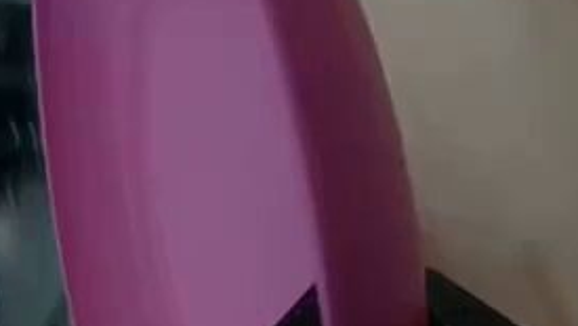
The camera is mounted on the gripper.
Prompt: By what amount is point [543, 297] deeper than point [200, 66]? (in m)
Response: It's 0.106 metres farther away.

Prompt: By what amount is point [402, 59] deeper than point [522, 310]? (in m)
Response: It's 0.070 metres farther away.

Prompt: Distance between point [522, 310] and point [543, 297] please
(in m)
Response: Approximately 0.012 metres.

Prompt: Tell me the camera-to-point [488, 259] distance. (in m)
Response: Roughly 0.293 metres.

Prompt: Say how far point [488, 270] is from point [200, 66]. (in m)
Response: About 0.183 metres.

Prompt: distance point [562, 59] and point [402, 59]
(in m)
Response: They're about 0.094 metres apart.

